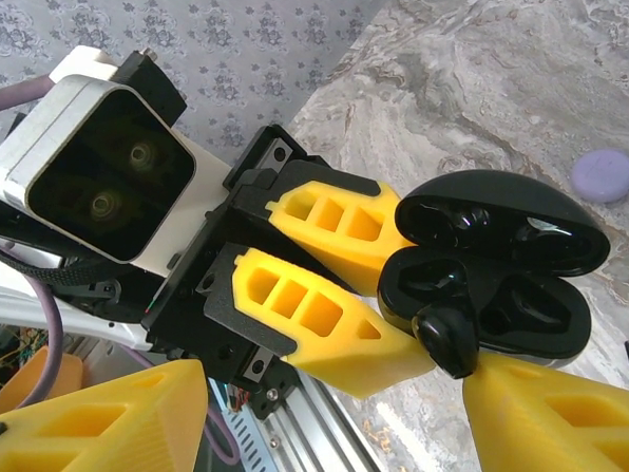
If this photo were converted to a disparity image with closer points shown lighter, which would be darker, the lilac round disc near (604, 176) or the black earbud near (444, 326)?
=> the lilac round disc
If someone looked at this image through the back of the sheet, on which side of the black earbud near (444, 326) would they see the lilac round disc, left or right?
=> left
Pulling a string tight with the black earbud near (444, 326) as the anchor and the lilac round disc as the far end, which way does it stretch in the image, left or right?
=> right
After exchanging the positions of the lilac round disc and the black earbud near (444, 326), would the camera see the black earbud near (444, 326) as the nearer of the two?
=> no
